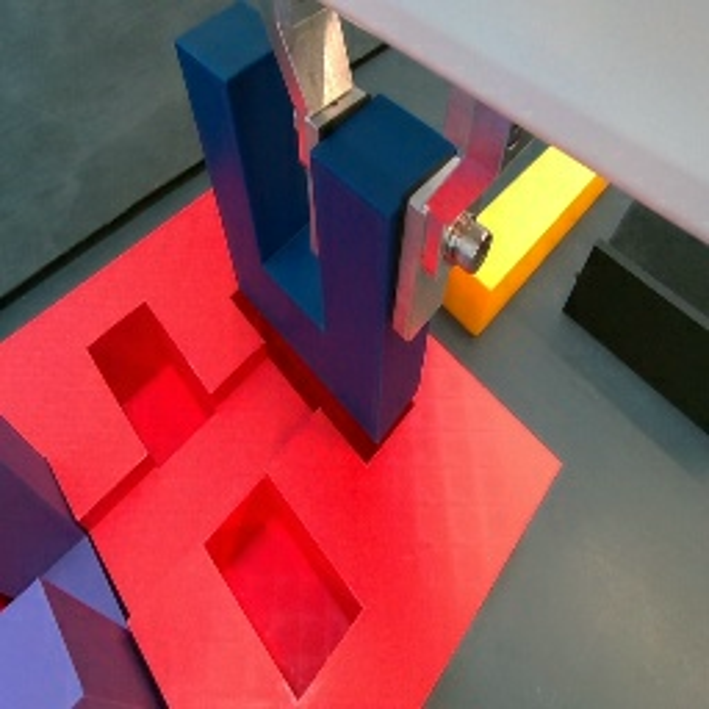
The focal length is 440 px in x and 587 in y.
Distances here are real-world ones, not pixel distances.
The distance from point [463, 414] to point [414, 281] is 10 centimetres.
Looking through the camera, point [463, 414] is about 21 centimetres away.
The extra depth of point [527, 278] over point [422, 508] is 13 centimetres.
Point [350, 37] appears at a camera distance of 43 centimetres.
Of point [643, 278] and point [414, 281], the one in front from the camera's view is point [414, 281].
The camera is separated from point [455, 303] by 29 centimetres.
